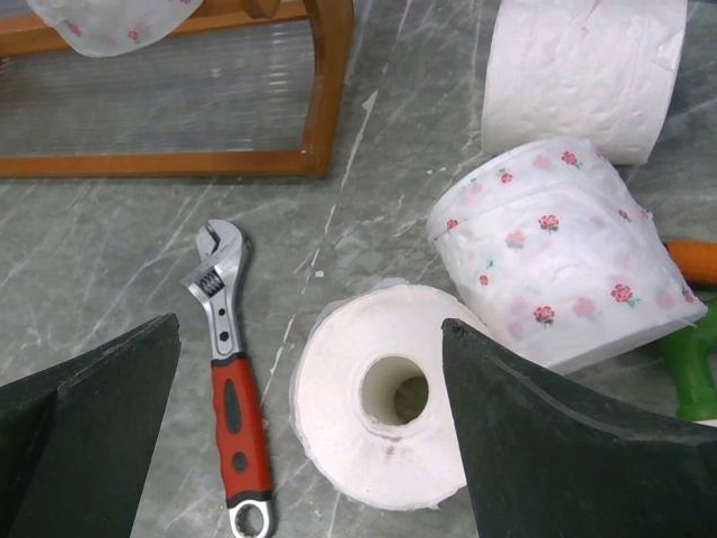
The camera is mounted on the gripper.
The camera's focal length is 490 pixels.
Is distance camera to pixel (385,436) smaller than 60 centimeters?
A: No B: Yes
B
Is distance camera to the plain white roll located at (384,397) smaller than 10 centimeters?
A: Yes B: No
B
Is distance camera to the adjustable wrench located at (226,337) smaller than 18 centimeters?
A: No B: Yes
A
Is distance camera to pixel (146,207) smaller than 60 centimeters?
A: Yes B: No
A
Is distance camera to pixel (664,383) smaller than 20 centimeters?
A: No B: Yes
A
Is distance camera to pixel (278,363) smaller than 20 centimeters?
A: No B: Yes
A
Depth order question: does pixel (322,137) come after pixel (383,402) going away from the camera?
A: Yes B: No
A
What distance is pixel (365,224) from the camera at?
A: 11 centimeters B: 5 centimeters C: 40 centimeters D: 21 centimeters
C
